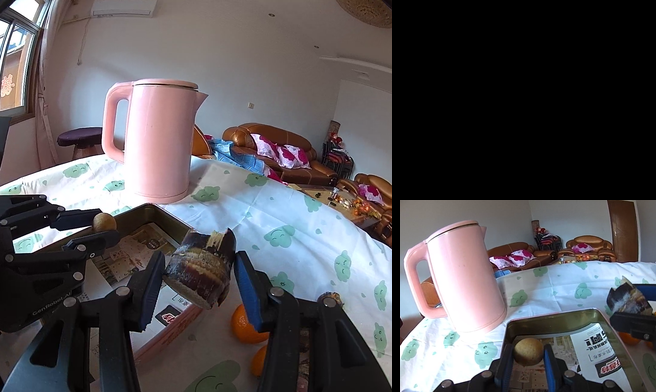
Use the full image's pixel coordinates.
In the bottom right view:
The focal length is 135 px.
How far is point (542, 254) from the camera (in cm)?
324.0
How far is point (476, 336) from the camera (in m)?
0.266
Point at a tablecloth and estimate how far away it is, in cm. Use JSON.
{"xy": [567, 287], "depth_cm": 36.0}
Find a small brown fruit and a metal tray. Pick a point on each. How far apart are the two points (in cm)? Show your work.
Small brown fruit: pixel (528, 354), depth ≈ 10.7 cm
Metal tray: pixel (554, 321), depth ≈ 21.5 cm
Difference in the image plane ≈ 4.7 cm
Depth difference = 21.5 − 10.7 = 10.8 cm
Distance = √(difference in the image plane² + depth difference²) = √(4.7² + 10.8²) = 11.8 cm
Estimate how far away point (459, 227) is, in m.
0.178
